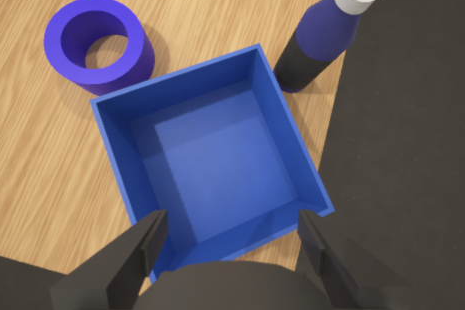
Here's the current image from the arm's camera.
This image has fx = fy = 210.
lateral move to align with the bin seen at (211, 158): 2.9 centimetres left
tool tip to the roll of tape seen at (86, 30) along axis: 20.2 centimetres
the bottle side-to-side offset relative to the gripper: 8.4 centimetres right
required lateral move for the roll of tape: left
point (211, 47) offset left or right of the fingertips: 3.2 centimetres left
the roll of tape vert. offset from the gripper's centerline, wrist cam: 14.5 centimetres up
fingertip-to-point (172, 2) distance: 33.6 centimetres
